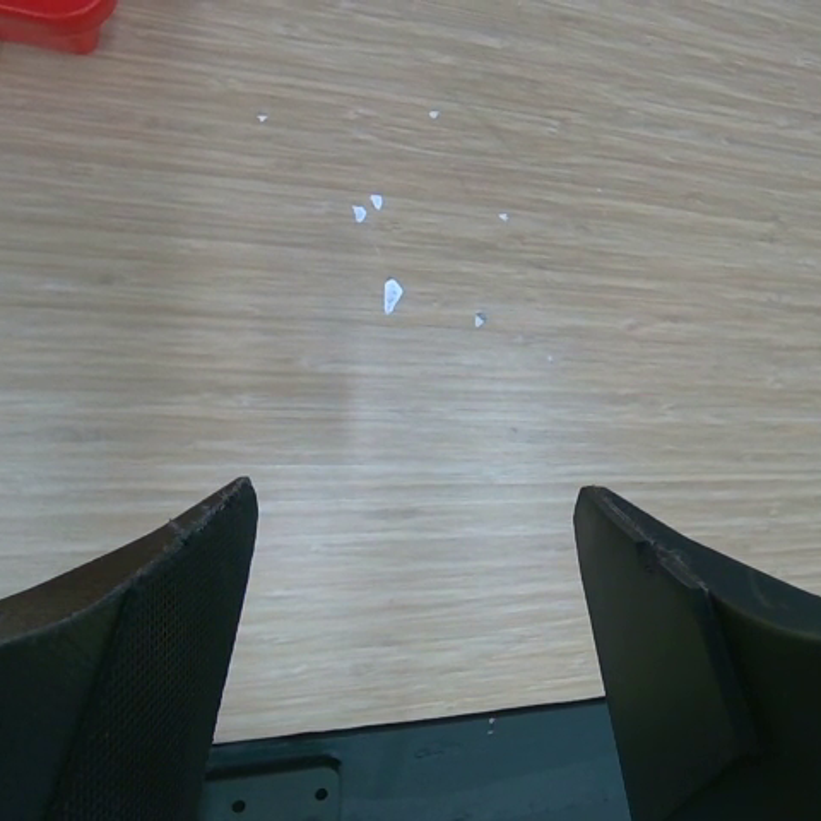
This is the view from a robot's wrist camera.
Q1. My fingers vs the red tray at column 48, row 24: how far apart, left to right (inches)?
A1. 4.6 inches to the left.

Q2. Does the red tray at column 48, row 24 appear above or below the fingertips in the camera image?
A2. In the camera image, the red tray at column 48, row 24 is above the fingertips.

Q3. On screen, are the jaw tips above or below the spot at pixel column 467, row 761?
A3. In the image, the jaw tips are above the spot at pixel column 467, row 761.

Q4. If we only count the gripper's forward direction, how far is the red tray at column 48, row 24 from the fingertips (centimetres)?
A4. Roughly 14.8 centimetres ahead of the tips.

